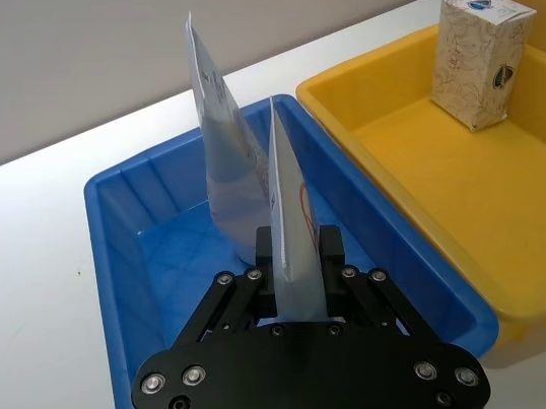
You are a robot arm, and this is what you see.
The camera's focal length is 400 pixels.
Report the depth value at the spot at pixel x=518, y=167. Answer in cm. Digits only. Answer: 31.6
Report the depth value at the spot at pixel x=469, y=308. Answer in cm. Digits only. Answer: 18.9
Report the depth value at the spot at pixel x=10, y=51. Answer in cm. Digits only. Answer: 39.2
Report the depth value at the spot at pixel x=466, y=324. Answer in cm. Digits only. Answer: 19.5
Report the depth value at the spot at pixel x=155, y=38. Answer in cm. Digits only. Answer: 44.5
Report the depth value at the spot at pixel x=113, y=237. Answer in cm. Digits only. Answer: 28.2
